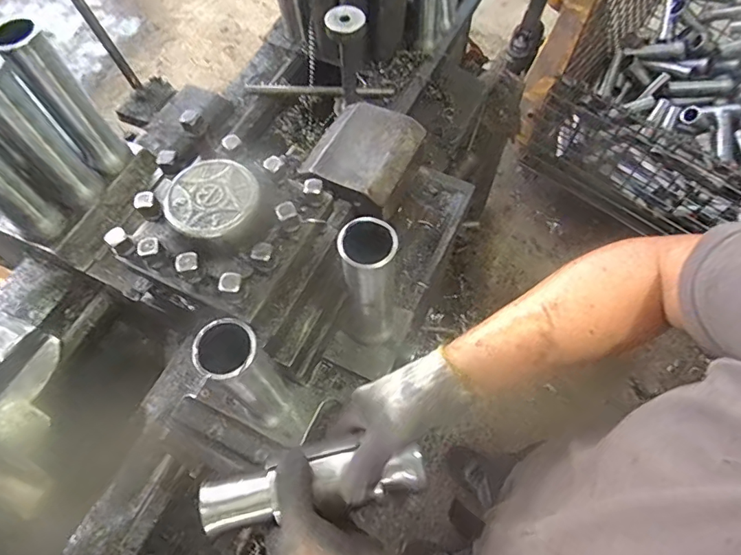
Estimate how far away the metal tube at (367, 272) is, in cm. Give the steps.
Opposite edges: (367, 216), (367, 344)
Real size ~ 13.2 cm
Size in the image = 344 - 216 = 128 px
Focal length ~ 490 px
Depth = focal length * real size / size in the image = 490 * 13.2 / 128 = 50.5 cm
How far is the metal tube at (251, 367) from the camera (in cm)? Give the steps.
Opposite edges: (196, 333), (299, 420)
Real size ~ 13.4 cm
Size in the image = sqrt((299 - 196)**2 + (420 - 333)**2) = 135 px
Depth = focal length * real size / size in the image = 490 * 13.4 / 135 = 48.6 cm
